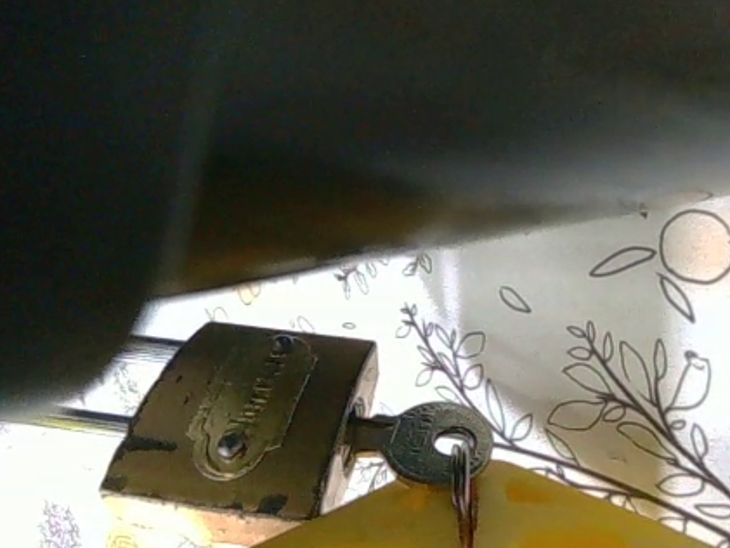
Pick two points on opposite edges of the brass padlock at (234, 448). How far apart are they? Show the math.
Real size ≈ 2.9 cm
Endpoints: (214, 542), (262, 327)
Size in pixels = √((262 − 214)² + (542 − 327)²) = 220 px
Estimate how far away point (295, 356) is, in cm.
9.2
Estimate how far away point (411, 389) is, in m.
0.113
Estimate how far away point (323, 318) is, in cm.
12.6
